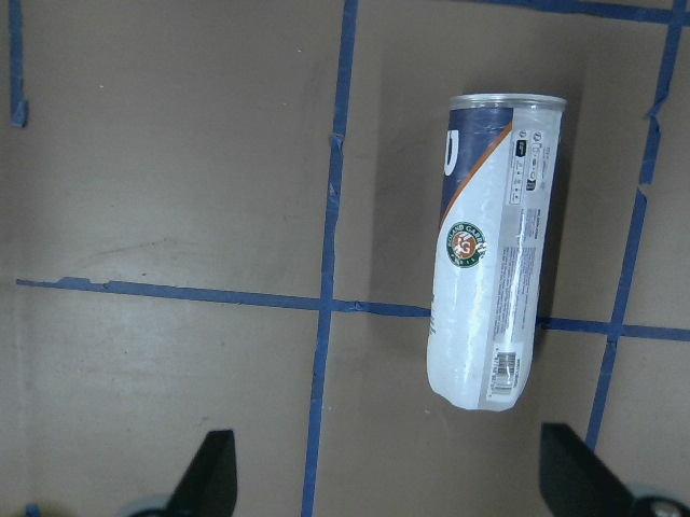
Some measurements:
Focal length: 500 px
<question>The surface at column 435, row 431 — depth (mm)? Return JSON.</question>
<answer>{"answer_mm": 427}</answer>
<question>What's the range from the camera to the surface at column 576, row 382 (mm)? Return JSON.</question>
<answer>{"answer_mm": 418}</answer>
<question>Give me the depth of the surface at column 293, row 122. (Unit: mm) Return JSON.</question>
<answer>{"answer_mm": 375}</answer>
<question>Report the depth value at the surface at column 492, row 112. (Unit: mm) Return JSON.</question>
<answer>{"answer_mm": 307}</answer>
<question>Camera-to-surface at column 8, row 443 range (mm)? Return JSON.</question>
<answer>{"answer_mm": 429}</answer>
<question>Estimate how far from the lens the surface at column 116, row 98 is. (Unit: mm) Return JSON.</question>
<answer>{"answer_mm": 371}</answer>
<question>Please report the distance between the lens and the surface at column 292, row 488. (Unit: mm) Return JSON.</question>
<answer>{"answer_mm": 438}</answer>
